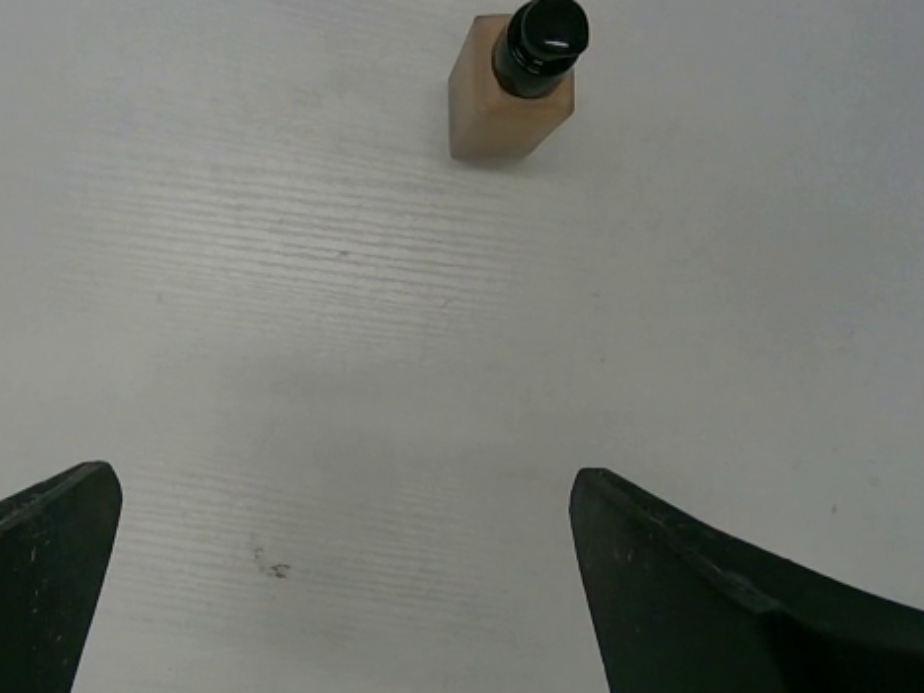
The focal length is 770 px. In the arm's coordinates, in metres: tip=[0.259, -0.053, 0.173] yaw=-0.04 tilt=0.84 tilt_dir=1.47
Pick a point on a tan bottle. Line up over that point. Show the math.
Tan bottle: at (510, 87)
Spot straight below the gripper: (332, 416)
Error right in the image ≈ 0.051 m
Error up in the image ≈ 0.104 m
Image right, in the arm's axes = (cos(yaw), sin(yaw)) = (cos(-0.04), sin(-0.04)) = (0.999, -0.040)
Image up, in the arm's axes = (-sin(yaw), cos(yaw)) = (0.040, 0.999)
Move = error right × image right + error up × image up = 0.051 × (0.999, -0.040) + 0.104 × (0.040, 0.999) = (0.055, 0.102) m
Target = tip + move = (0.259, -0.053) + (0.055, 0.102) = (0.314, 0.049) m
Length of the move = √(0.055² + 0.102²) = 0.116 m
Already lined up (within 0.02 m)? 0.116 ≥ 0.02, so no
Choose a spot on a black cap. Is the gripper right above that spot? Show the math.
Black cap: at (545, 34)
Spot straight below the gripper: (332, 416)
Error right in the image ≈ 0.056 m
Error up in the image ≈ 0.111 m
Image right, in the arm's axes = (cos(yaw), sin(yaw)) = (cos(-0.04), sin(-0.04)) = (0.999, -0.040)
Image up, in the arm's axes = (-sin(yaw), cos(yaw)) = (0.040, 0.999)
Move = error right × image right + error up × image up = 0.056 × (0.999, -0.040) + 0.111 × (0.040, 0.999) = (0.060, 0.109) m
Target = tip + move = (0.259, -0.053) + (0.060, 0.109) = (0.319, 0.056) m
Length of the move = √(0.060² + 0.109²) = 0.124 m
Lined up (within 0.02 m)? 0.124 ≥ 0.02, so no
